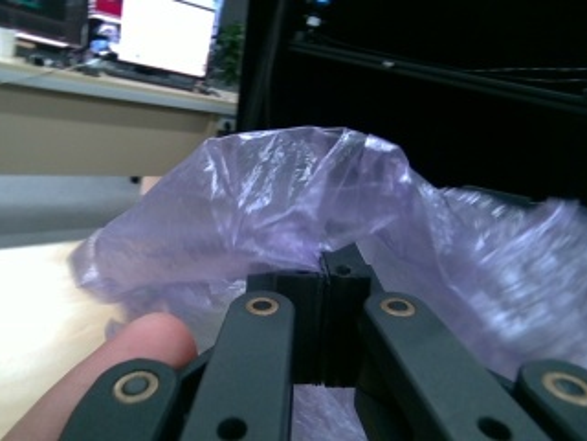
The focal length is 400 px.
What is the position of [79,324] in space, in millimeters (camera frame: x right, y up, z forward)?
(-230, -111, 413)

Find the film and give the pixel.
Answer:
(294, 204)

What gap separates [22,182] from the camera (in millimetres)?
2216

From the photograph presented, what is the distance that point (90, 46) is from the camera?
1.894m

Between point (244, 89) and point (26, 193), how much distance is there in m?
1.403

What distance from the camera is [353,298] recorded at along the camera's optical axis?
0.286 feet

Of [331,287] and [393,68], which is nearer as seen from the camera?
[331,287]

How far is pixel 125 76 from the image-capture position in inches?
72.27

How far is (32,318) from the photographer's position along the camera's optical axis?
399 millimetres

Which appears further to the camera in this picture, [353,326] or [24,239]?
[24,239]

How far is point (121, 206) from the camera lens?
2.333 meters

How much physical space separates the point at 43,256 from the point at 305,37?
138.5 cm

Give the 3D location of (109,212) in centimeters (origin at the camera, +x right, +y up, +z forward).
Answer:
(-105.7, 4.8, 221.9)

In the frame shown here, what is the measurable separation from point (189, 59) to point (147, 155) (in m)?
0.638

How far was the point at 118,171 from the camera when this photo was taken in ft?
5.853

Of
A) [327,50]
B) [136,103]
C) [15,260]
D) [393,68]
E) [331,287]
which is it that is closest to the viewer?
[331,287]

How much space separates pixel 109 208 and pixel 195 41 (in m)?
1.054

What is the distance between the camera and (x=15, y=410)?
0.999 feet
